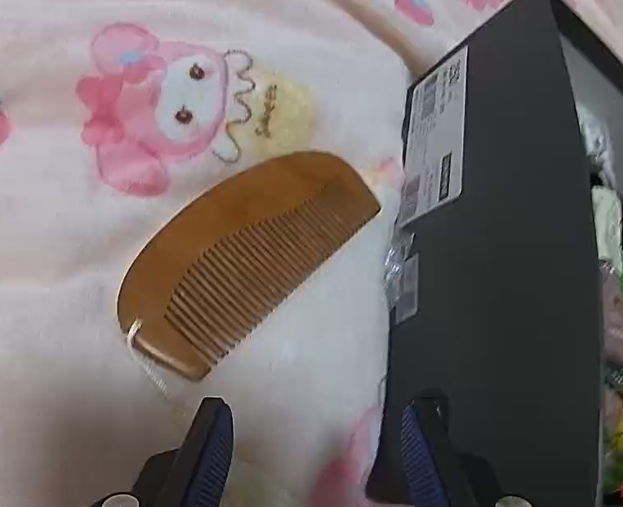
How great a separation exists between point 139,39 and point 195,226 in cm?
8.9

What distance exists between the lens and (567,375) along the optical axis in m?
0.130

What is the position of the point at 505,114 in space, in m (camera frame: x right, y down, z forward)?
(0.082, -0.060, 0.198)

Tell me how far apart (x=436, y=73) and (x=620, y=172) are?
157 millimetres

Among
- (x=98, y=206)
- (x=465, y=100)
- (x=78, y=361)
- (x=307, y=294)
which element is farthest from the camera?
(x=465, y=100)

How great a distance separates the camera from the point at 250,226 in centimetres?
18.9

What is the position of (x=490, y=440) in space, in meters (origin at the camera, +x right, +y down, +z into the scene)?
(0.058, 0.059, 0.146)

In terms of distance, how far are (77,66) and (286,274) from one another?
12.0 cm

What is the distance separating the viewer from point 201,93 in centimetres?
19.9

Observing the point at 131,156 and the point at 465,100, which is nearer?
the point at 131,156

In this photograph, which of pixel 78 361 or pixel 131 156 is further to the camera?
pixel 131 156

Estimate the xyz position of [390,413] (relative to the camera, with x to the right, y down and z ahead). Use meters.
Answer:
(0.032, 0.063, 0.192)

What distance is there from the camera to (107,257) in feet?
0.532

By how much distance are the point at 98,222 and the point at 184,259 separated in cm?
3.4

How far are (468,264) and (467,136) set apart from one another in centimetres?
6.5

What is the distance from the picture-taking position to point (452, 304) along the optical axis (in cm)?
18.7

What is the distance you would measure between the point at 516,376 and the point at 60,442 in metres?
0.143

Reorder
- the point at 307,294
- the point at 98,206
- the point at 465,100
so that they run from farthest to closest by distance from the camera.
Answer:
the point at 465,100, the point at 307,294, the point at 98,206

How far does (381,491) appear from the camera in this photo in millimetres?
179

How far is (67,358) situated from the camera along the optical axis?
14.1 centimetres

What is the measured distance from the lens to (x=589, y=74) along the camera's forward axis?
0.240 m

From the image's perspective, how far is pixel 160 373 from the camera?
0.154m

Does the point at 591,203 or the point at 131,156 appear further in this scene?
the point at 131,156
